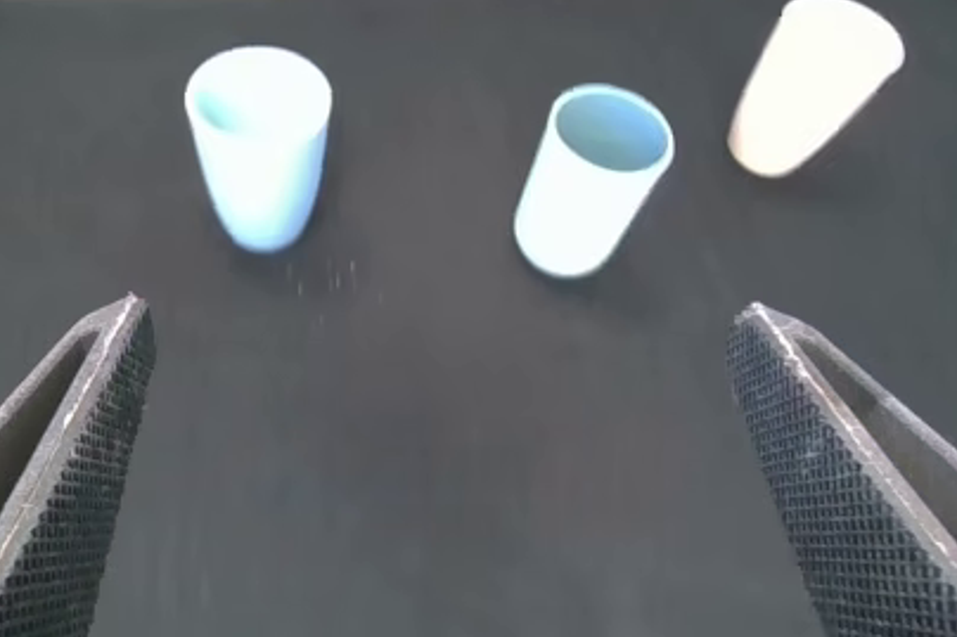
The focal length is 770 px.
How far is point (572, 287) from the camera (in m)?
0.489
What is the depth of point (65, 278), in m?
0.470
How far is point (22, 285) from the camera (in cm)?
46.4
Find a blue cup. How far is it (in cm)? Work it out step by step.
Position in the image: (259, 91)
Opposite edges: (258, 48), (258, 249)
Size in pixels = 249 - 48 = 201 px
Real size ≈ 11.6 cm
Depth = focal length * real size / size in pixels = 770 * 11.6 / 201 = 44.4 cm
